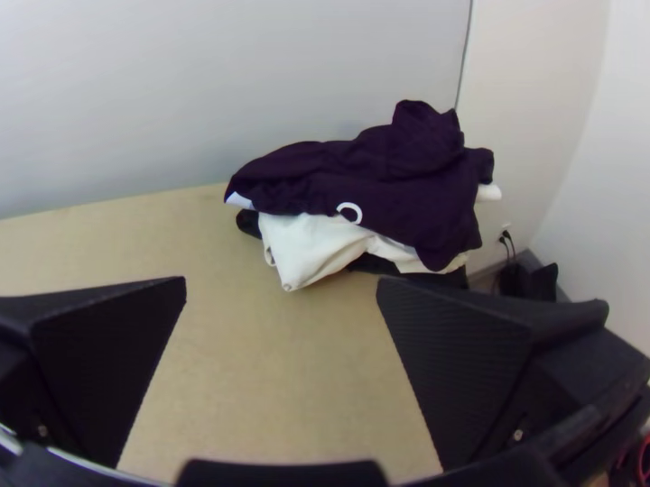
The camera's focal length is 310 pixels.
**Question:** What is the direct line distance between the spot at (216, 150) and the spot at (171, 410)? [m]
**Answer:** 0.458m

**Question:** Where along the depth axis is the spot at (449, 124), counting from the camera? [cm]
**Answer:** 32.0cm

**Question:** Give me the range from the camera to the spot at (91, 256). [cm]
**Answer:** 37.1cm

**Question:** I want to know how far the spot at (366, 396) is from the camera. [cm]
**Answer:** 29.0cm

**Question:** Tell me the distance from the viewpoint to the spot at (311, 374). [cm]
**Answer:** 30.4cm

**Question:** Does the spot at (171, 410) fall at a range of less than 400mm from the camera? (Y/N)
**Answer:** Y

